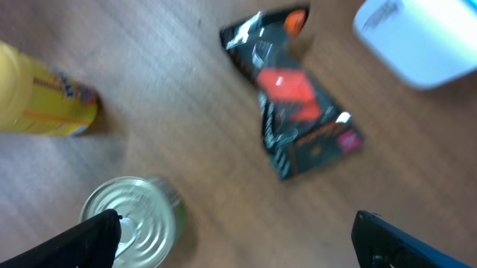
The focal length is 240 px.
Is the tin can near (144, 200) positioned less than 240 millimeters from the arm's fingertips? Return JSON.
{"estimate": true}
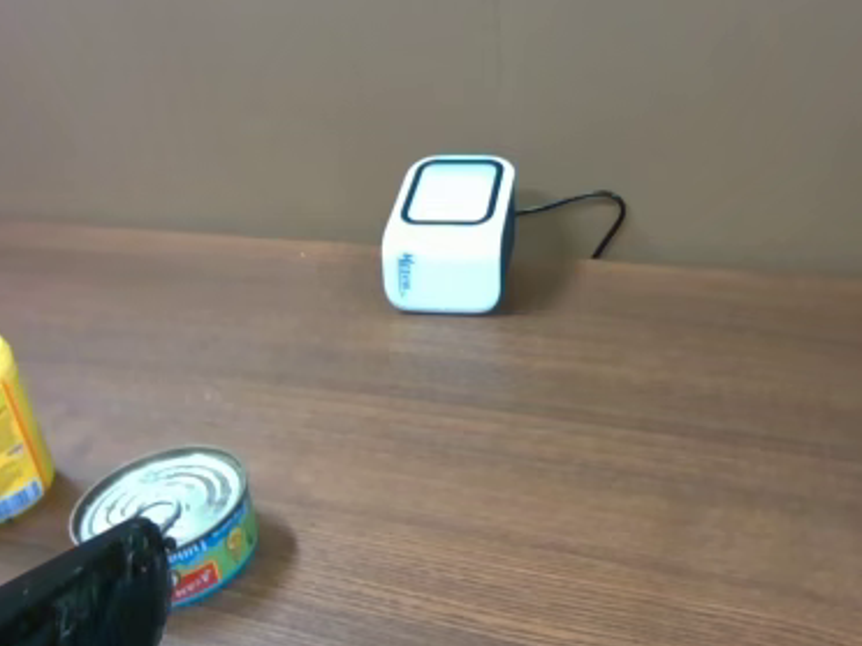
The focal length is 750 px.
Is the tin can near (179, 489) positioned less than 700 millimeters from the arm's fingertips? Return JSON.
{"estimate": true}
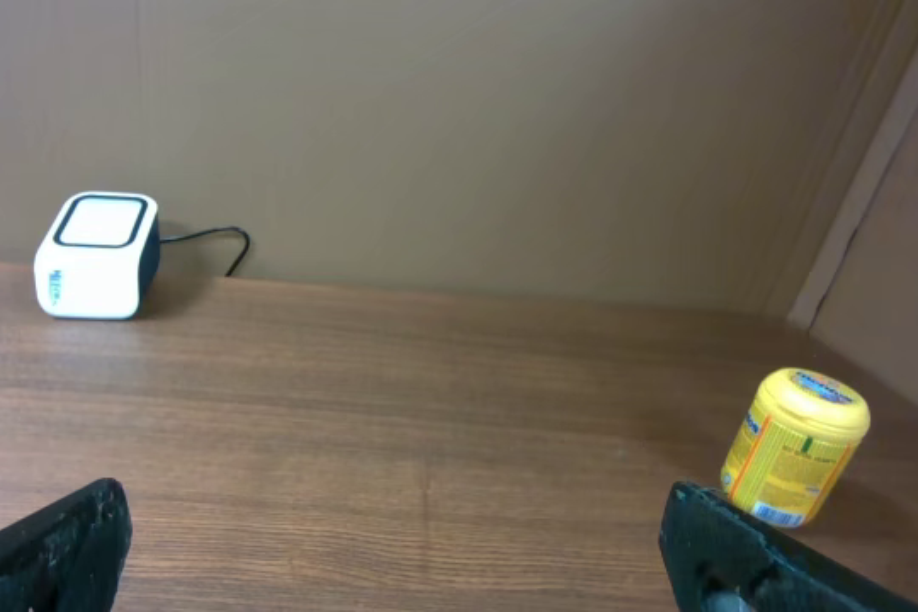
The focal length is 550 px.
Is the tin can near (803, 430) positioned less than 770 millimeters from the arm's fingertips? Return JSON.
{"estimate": true}
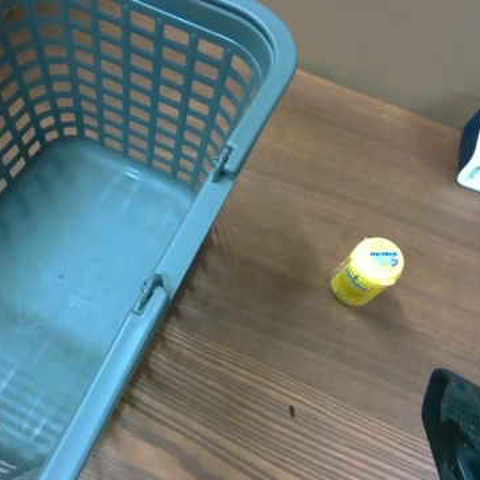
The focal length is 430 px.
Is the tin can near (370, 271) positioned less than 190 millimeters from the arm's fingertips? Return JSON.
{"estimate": false}
